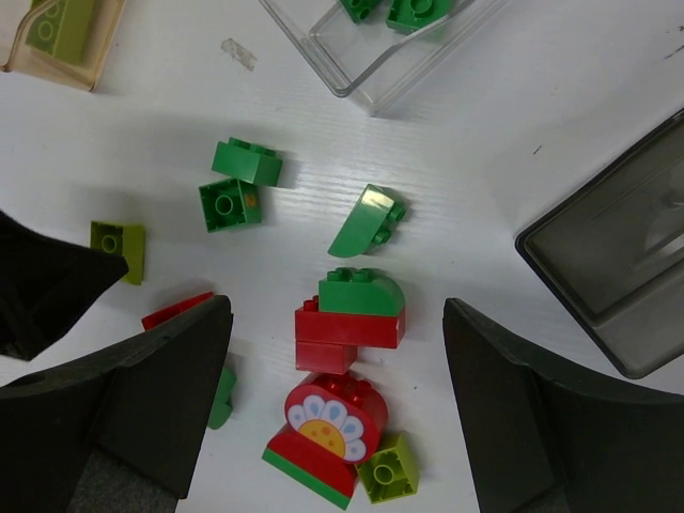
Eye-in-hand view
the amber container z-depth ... 27.5 cm.
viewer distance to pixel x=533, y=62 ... 23.7 cm.
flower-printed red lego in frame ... True.
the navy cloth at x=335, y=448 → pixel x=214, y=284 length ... No navy cloth in view.
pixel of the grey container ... x=620, y=267
